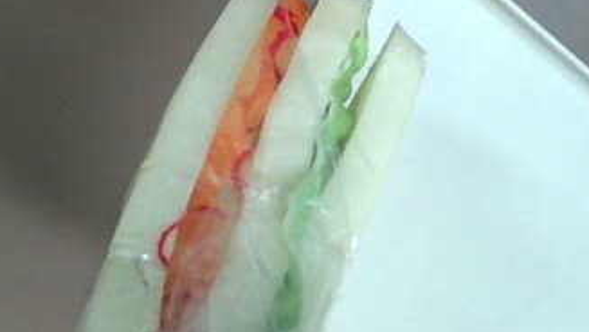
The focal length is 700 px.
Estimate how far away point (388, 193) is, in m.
0.351
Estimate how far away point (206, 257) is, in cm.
11.5
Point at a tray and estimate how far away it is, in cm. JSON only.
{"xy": [562, 309], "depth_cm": 38.0}
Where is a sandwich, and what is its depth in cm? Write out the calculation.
Location: (258, 181)
Endpoints: (117, 224), (328, 305)
Apparent size = sqrt((328 - 117)^2 + (305 - 224)^2) = 226 px
True size: about 3.9 cm
Depth = focal length * true size / apparent size = 700 * 3.9 / 226 = 12.1 cm
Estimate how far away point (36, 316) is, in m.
0.351
